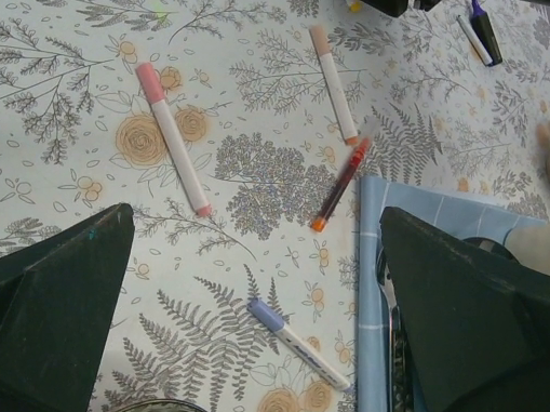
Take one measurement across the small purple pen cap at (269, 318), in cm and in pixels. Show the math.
Physical span ≈ 3.3 cm
Edges: (251, 301), (281, 329)
Span in pixels = √((281 - 251)² + (329 - 301)²) = 41 px
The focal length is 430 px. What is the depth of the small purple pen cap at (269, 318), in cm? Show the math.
Depth = focal length × physical span / span in pixels = 430 × 3.3 / 41 = 34.6 cm
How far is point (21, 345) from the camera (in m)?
0.08
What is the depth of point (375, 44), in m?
0.47
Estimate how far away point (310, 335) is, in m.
0.36
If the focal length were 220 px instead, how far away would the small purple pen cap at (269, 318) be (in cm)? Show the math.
Depth = focal length × physical span / span in pixels = 220 × 3.3 / 41 = 17.7 cm
